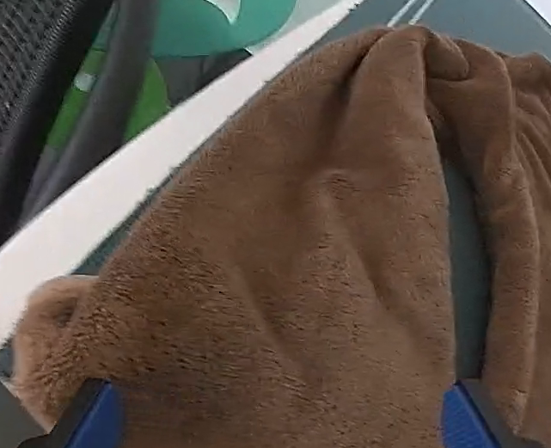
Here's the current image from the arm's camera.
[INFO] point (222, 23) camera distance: 59.5 cm
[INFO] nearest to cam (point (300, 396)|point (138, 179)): point (300, 396)
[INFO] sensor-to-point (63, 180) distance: 20.3 cm
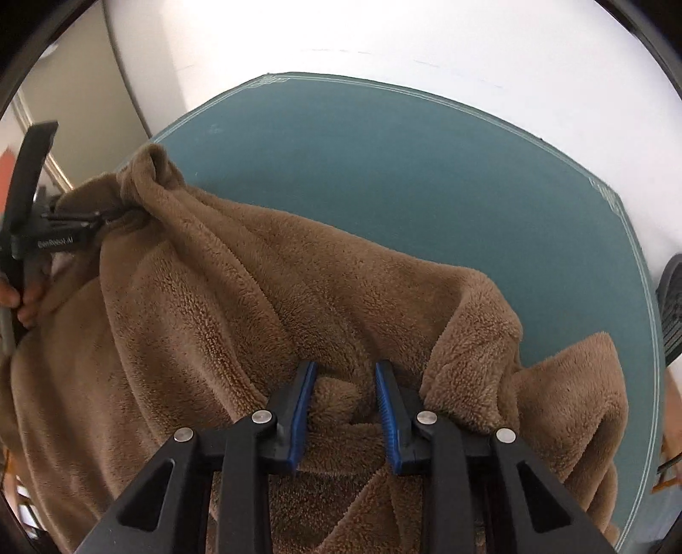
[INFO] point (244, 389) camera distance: 10.0 cm
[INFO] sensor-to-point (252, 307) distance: 12.1 cm
